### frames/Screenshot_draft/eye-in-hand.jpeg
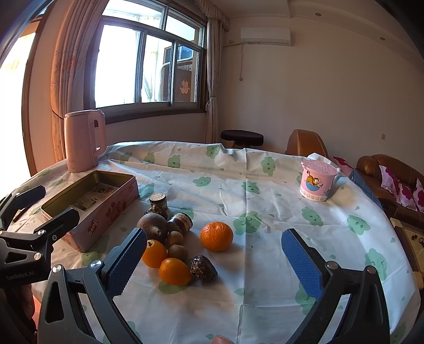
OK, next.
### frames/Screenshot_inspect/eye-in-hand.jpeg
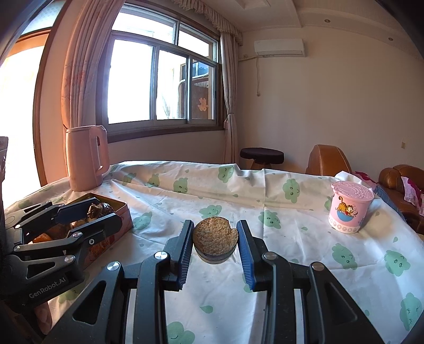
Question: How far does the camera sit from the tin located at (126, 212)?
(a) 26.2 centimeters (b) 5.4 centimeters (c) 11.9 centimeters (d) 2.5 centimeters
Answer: a

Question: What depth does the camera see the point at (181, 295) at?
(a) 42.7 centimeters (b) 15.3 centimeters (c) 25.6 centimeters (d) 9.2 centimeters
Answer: b

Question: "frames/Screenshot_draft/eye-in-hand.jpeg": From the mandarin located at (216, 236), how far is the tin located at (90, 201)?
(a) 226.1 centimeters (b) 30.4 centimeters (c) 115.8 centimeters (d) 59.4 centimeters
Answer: b

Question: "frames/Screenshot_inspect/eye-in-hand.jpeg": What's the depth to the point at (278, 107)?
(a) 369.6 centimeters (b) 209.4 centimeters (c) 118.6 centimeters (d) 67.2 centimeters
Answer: b

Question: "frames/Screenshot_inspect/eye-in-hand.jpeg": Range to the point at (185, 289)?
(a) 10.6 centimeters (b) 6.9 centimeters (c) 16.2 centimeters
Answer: c

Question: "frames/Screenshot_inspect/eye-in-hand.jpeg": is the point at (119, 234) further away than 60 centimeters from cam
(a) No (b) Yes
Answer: a

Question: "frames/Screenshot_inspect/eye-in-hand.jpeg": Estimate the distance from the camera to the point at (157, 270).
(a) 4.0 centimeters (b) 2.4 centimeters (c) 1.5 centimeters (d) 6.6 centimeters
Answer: d

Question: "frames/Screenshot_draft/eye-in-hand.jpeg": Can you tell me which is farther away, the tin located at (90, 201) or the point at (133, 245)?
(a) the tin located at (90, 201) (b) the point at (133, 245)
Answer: a

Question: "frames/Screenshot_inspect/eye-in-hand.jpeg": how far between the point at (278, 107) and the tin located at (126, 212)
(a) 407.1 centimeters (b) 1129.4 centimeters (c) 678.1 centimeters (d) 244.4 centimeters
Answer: d

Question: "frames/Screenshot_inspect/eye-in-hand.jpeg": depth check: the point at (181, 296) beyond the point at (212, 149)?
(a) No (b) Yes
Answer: a

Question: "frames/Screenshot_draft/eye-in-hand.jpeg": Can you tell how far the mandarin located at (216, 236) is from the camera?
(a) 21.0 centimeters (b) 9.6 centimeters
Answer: a

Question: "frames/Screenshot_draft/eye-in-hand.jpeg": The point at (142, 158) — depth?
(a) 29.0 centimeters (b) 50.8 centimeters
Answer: b

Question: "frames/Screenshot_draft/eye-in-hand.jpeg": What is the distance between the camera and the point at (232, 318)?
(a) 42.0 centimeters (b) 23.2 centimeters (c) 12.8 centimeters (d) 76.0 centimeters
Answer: c

